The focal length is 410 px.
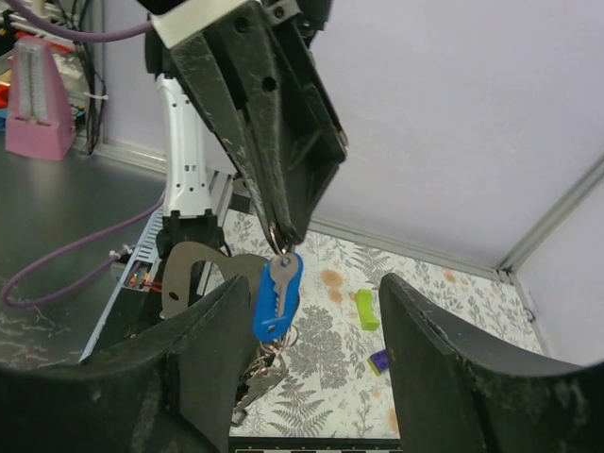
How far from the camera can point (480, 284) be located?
928 millimetres

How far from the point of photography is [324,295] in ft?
2.47

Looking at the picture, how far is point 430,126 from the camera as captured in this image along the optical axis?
812 mm

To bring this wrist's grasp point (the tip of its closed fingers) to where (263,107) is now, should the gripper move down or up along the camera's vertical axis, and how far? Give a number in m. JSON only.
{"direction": "up", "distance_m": 0.079}

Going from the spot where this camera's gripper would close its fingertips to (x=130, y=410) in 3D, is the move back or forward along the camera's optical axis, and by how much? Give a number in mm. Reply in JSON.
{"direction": "back", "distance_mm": 91}

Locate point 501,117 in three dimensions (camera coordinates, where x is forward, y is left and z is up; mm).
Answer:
(787, -393, 214)

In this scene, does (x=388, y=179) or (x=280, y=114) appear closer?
(x=280, y=114)

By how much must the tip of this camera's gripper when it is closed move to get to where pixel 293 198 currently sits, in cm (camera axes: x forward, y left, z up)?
(5.0, 0.8, 3.4)

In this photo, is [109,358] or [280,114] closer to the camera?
[109,358]

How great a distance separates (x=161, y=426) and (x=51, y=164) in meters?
0.85

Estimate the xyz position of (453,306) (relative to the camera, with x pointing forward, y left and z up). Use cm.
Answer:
(84.4, -31.9, -16.8)

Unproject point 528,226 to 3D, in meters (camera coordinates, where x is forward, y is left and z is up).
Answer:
(0.960, -0.547, -0.001)

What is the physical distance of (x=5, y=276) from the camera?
59.2 cm

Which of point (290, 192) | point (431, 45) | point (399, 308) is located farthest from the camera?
point (431, 45)

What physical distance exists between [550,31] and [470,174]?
0.983ft

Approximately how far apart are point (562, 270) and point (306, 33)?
0.85 meters

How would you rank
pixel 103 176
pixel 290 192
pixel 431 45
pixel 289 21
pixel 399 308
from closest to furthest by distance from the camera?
pixel 399 308
pixel 290 192
pixel 289 21
pixel 431 45
pixel 103 176

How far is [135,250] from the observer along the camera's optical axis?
0.69m

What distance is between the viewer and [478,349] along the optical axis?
3.07 inches

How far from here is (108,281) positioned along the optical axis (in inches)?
25.09

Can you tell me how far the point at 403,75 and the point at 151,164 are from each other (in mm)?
537

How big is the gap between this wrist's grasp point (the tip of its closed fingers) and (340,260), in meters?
0.69

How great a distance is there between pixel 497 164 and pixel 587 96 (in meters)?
0.20

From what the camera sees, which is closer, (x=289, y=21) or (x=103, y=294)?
(x=289, y=21)

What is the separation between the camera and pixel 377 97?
78.0cm

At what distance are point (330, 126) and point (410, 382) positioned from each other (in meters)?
0.17

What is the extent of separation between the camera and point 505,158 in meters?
0.84
